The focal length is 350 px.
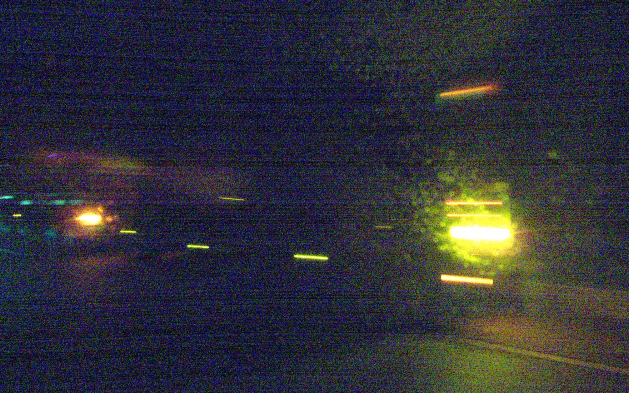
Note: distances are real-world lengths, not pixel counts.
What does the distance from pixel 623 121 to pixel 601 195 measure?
460 cm

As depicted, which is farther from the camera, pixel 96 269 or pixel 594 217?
pixel 594 217

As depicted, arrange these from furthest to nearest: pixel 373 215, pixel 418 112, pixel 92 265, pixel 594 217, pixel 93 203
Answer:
1. pixel 594 217
2. pixel 93 203
3. pixel 92 265
4. pixel 418 112
5. pixel 373 215

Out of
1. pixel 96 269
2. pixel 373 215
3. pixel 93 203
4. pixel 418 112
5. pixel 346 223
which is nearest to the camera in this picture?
pixel 373 215

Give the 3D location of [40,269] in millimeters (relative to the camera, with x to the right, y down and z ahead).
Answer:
(-6451, 1638, 8133)

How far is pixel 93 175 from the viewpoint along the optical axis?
9.99 m

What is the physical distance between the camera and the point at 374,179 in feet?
17.6

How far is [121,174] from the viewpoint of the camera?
10088 millimetres

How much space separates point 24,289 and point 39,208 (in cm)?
881

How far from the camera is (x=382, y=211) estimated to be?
5.23 m

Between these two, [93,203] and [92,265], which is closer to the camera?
[92,265]

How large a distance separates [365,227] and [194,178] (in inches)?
168

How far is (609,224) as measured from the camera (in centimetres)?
1145

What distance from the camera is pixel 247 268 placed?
8.32 metres

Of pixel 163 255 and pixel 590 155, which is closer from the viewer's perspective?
pixel 163 255

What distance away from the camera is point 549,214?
480 inches

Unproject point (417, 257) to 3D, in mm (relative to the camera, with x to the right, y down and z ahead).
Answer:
(1472, 841, 5030)

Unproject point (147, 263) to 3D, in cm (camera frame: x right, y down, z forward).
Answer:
(-430, 166, 896)

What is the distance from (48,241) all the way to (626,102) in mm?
22934

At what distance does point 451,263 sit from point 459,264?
0.11 meters

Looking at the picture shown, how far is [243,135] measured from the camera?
6.80 m

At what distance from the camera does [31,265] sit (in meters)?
8.57

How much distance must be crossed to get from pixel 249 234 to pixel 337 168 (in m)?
2.43
